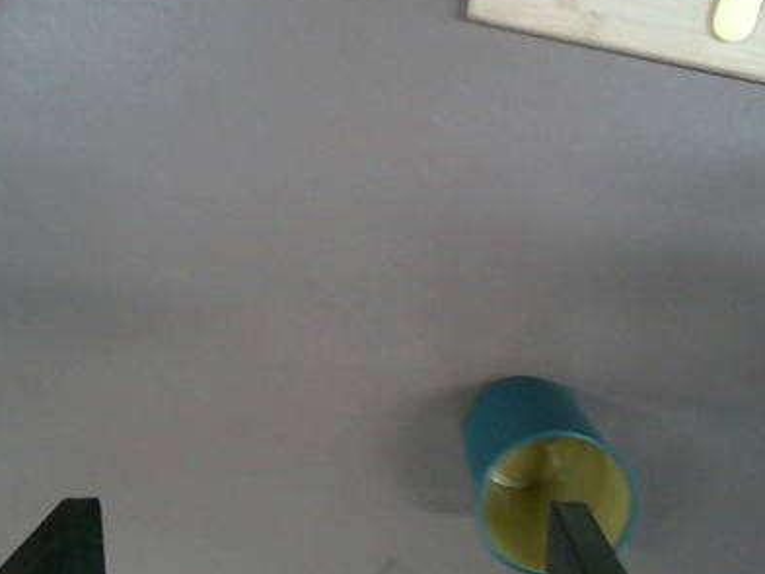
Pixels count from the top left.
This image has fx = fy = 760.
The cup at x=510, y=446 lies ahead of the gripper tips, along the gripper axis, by 221 mm.
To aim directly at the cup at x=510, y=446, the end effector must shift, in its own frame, down.
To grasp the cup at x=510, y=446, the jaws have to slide right.
